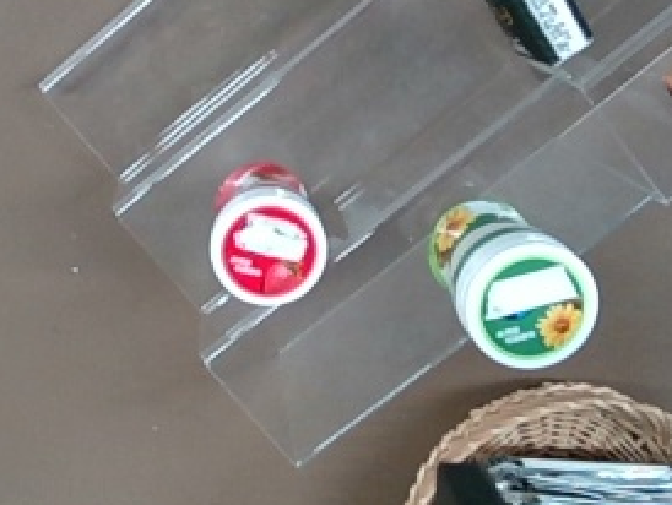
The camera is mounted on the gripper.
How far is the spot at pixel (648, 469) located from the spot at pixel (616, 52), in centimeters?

25.8 centimeters.

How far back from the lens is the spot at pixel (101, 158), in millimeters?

590 millimeters.

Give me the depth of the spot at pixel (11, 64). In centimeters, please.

56.6 centimeters.

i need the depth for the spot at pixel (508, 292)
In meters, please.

0.385 meters.

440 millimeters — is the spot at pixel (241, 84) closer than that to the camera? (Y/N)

N.

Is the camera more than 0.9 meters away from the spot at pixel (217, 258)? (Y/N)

N.

